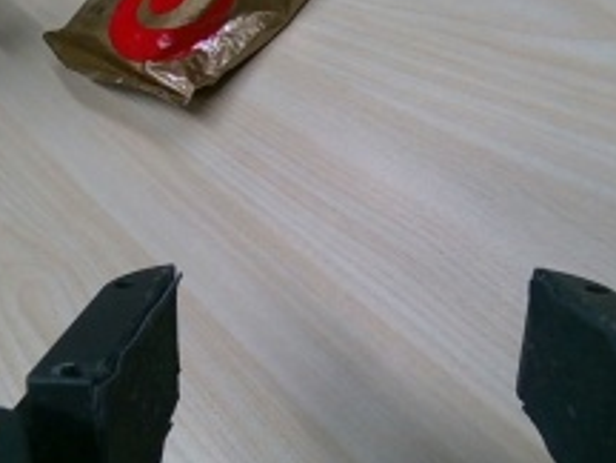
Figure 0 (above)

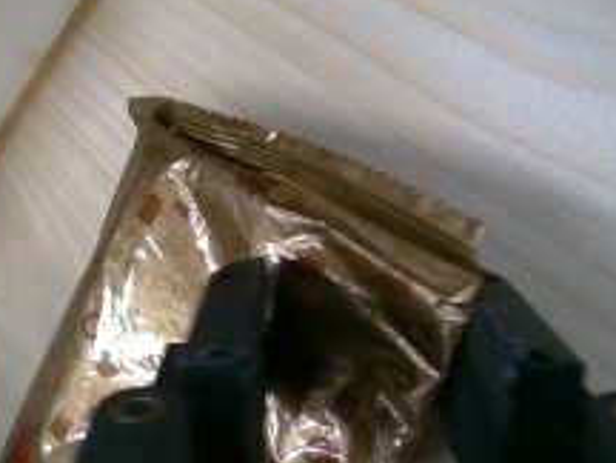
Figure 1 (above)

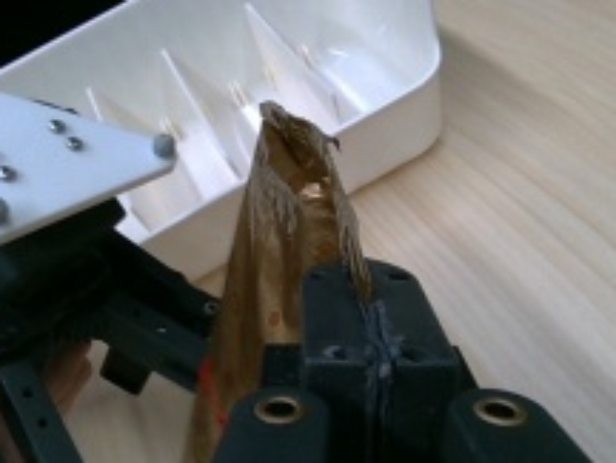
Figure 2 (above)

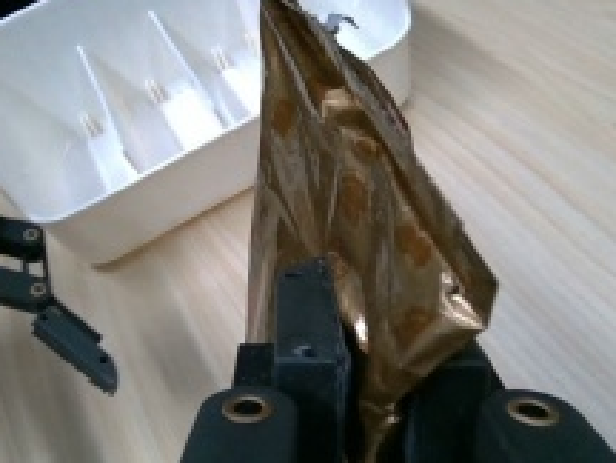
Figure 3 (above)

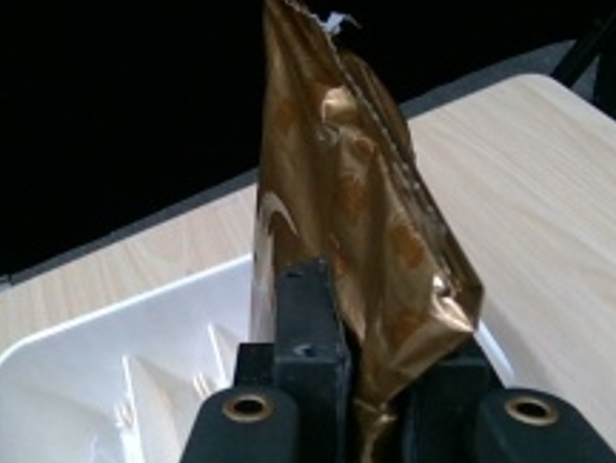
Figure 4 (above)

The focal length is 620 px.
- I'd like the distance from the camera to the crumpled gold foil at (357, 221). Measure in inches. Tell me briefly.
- 3.5 inches from the camera.
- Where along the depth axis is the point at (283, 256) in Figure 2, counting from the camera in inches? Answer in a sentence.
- That's 4.4 inches.
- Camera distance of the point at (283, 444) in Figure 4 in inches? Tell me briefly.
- Around 2.5 inches.
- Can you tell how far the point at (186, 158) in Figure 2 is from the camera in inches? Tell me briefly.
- Depth: 15.6 inches.
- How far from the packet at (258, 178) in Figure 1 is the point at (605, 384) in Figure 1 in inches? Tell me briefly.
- About 2.6 inches apart.
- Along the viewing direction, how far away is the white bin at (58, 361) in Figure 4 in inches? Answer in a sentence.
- It's about 12.9 inches away.
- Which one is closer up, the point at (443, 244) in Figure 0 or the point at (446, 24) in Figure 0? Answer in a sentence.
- The point at (443, 244) in Figure 0 is closer to the camera.
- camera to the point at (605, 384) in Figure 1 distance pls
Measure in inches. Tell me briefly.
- Maybe 4.0 inches.
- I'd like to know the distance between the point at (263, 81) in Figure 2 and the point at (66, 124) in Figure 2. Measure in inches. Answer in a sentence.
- They're about 9.5 inches apart.
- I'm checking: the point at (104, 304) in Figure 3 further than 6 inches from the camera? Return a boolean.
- true
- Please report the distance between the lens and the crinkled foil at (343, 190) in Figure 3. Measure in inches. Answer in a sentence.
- Its depth is about 3.6 inches.
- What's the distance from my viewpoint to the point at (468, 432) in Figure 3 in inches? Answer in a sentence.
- It's 3.1 inches away.
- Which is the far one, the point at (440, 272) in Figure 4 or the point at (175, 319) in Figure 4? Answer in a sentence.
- The point at (175, 319) in Figure 4, it's more distant.
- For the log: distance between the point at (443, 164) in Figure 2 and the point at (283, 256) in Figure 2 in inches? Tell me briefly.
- Best guess: 9.2 inches.
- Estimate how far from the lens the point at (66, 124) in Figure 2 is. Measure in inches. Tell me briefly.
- Estimated at 7.0 inches.
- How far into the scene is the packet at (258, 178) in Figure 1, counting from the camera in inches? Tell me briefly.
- About 3.9 inches from the camera.
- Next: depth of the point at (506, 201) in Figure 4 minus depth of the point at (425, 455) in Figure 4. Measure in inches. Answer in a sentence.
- The gap is 14.8 inches.
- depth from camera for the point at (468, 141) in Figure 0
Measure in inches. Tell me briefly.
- About 6.7 inches from the camera.
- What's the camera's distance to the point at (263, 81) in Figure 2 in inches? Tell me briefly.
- Close to 16.0 inches.
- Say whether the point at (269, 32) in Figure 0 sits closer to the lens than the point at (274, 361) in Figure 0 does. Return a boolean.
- false
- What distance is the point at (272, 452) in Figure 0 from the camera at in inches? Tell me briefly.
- Maybe 5.5 inches.
